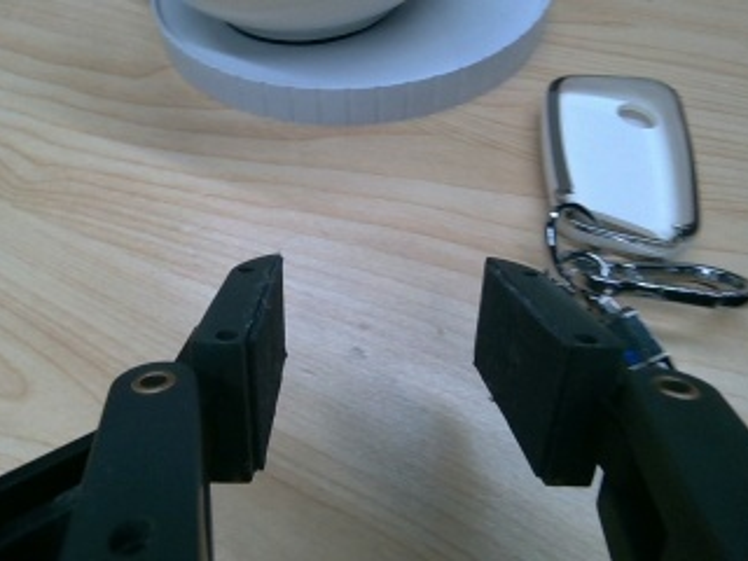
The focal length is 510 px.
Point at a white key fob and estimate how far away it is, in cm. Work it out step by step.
Position in the image: (618, 148)
Opposite edges: (545, 167), (693, 167)
Apparent size = 693 − 545 = 148 px
True size ≈ 4.1 cm
Distance = focal length × true size / apparent size = 510 × 4.1 / 148 = 14.1 cm
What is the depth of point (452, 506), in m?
0.112
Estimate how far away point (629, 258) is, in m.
0.139
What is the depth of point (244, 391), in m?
0.072
